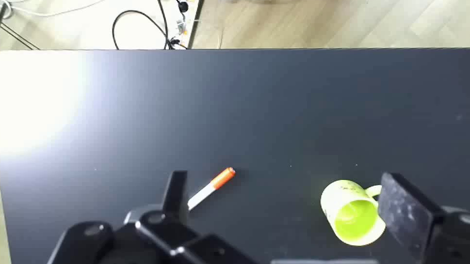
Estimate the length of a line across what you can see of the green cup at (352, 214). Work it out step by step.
Real size ≈ 11.7 cm
Edges: (347, 180), (357, 246)
Size in pixels = √((357 - 347)² + (246 - 180)²) = 67 px
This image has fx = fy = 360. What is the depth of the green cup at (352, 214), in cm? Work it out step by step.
Depth = focal length · real size / size in pixels = 360 · 11.7 / 67 = 62.9 cm
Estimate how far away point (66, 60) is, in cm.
64.9
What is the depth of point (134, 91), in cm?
65.4
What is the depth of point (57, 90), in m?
0.663
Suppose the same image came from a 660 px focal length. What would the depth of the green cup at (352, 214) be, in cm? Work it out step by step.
Depth = focal length · real size / size in pixels = 660 · 11.7 / 67 = 115.3 cm
